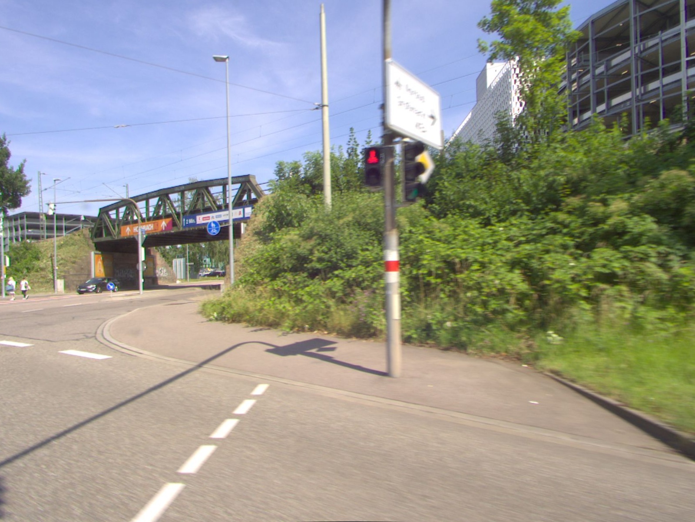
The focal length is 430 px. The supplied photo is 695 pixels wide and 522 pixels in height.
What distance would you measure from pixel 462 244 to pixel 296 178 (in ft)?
37.5

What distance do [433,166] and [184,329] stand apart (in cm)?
788

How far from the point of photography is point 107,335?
10.7 metres

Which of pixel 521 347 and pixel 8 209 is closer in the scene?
pixel 521 347

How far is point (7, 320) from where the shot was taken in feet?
47.7

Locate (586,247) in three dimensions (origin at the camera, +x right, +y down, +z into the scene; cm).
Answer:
(494, -27, 881)

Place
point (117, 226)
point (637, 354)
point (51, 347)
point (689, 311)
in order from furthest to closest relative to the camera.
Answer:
1. point (117, 226)
2. point (51, 347)
3. point (689, 311)
4. point (637, 354)

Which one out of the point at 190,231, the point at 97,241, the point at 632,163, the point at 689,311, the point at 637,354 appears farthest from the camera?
the point at 97,241

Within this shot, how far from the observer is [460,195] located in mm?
14065

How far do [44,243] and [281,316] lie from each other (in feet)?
177

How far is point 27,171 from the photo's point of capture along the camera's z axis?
49085 millimetres

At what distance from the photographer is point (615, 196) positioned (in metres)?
8.94

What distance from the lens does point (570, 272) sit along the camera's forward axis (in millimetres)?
7324

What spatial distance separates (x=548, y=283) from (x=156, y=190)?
39421 millimetres

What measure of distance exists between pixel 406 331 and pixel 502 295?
78.5 inches

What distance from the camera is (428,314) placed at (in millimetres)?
8271

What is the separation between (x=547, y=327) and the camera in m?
7.47

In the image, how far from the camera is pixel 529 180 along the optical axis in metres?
12.3

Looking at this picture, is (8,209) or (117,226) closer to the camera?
(117,226)

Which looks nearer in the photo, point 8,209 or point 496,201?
point 496,201

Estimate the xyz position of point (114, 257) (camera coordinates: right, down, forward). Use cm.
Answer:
(-2702, -38, 4950)

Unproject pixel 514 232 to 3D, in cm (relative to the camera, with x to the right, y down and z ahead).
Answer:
(461, -76, 1180)

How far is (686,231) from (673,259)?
60.8 inches
